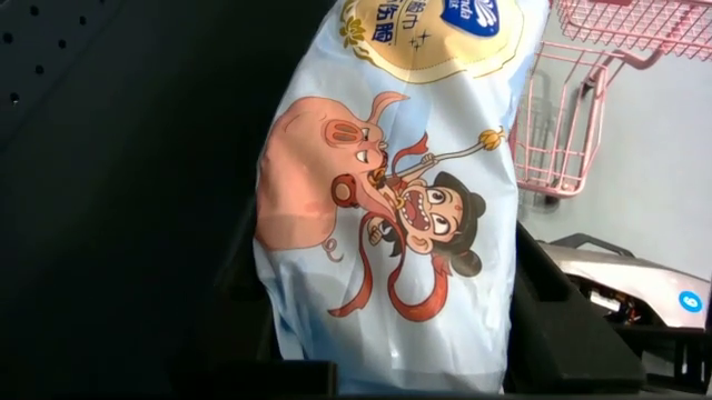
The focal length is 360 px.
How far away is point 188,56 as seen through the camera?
0.288 metres

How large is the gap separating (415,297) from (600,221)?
1.258 metres

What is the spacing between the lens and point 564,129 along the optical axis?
119.8cm

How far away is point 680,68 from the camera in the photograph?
4.420 ft

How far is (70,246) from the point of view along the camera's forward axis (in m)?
0.228

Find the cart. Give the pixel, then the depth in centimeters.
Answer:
(579,111), 120.4 centimeters

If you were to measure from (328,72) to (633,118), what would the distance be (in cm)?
151.7

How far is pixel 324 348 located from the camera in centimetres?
8.4

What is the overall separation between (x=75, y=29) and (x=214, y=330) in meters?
0.301

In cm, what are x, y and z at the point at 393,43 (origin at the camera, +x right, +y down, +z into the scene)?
(1.1, -4.9, 11.0)

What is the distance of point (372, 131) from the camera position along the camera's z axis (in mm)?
101

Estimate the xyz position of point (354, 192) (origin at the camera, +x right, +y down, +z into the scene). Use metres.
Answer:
(-0.001, -0.003, 0.093)

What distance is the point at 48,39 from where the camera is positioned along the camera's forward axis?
25.2cm

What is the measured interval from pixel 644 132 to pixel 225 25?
144.0 centimetres

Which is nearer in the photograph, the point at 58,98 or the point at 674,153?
the point at 58,98

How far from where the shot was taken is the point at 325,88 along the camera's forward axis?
10.9 centimetres

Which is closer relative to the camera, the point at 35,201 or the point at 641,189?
the point at 35,201

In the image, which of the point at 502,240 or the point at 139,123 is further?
the point at 139,123
